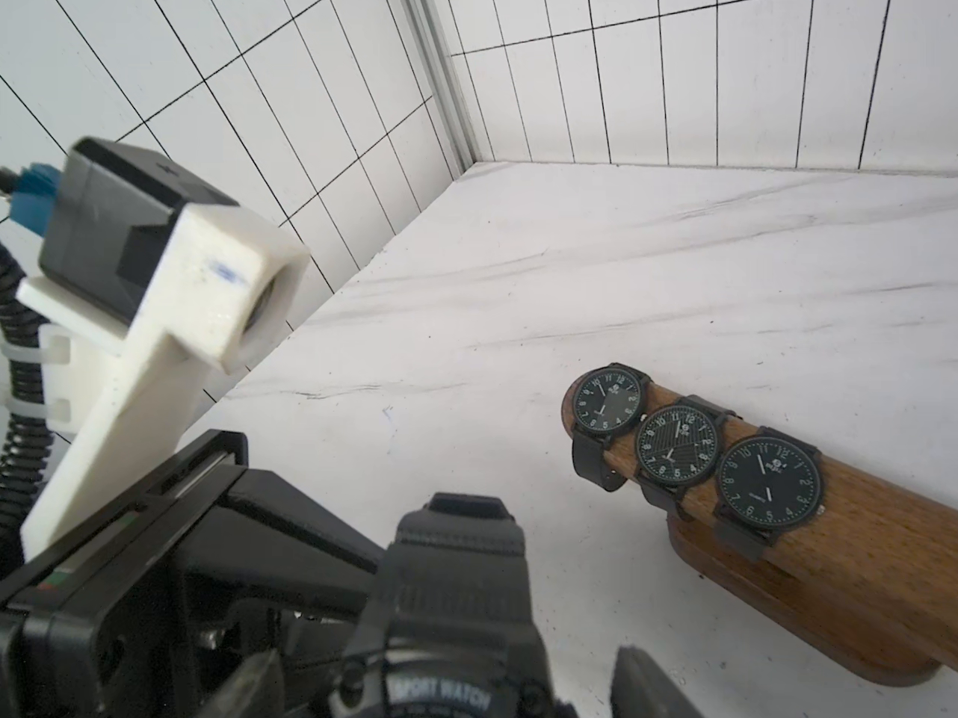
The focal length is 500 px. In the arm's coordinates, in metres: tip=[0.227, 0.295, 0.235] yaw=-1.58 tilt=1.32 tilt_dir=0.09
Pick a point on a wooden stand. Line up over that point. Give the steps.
Wooden stand: at (898, 583)
Spot straight below the gripper: (444, 680)
Offset right in the image: about 0.134 m
Offset up in the image: about 0.062 m
Image right, in the arm's axes = (cos(yaw), sin(yaw)) = (cos(-1.58), sin(-1.58)) = (-0.009, -1.000)
Image up, in the arm's axes = (-sin(yaw), cos(yaw)) = (1.000, -0.009)
Move = offset right * image right + offset up * image up = 0.134 * (-0.009, -1.000) + 0.062 * (1.000, -0.009) = (0.061, -0.135) m
Target = tip + move = (0.227, 0.295) + (0.061, -0.135) = (0.288, 0.160) m
Length of the move = sqrt(0.061^2 + (-0.135)^2) = 0.148 m
Lined up already (within 0.02 m)? 0.148 >= 0.02, so no
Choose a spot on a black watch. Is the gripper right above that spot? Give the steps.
Black watch: at (679, 434)
Spot straight below the gripper: (444, 680)
Offset right in the image: about 0.081 m
Offset up in the image: about 0.142 m
Image right, in the arm's axes = (cos(yaw), sin(yaw)) = (cos(-1.58), sin(-1.58)) = (-0.009, -1.000)
Image up, in the arm's axes = (-sin(yaw), cos(yaw)) = (1.000, -0.009)
Move = offset right * image right + offset up * image up = 0.081 * (-0.009, -1.000) + 0.142 * (1.000, -0.009) = (0.141, -0.082) m
Target = tip + move = (0.227, 0.295) + (0.141, -0.082) = (0.368, 0.213) m
Length of the move = sqrt(0.141^2 + (-0.082)^2) = 0.163 m
Lined up (within 0.02 m)? 0.163 >= 0.02, so no
